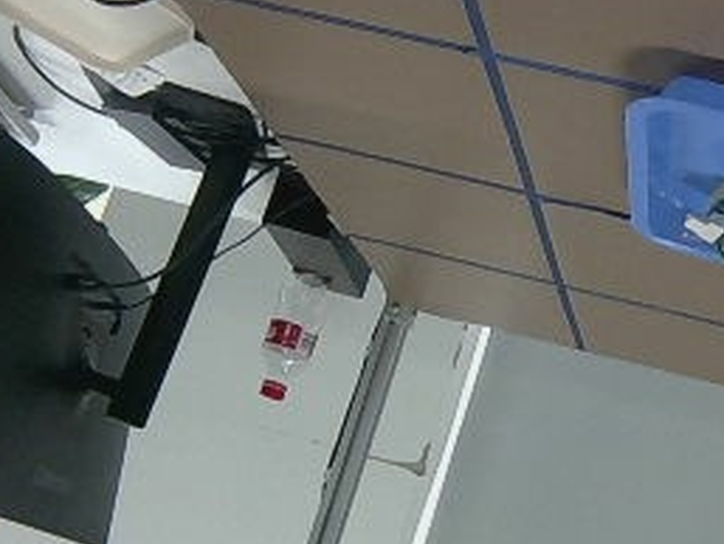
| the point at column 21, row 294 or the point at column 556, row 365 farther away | The point at column 556, row 365 |
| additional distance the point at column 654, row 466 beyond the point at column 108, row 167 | 0.71 metres |
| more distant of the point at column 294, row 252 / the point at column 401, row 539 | The point at column 401, row 539 |
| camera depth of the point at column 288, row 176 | 1.46 metres |
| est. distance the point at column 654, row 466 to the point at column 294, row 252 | 1.11 metres |
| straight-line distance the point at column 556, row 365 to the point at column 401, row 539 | 0.45 metres |
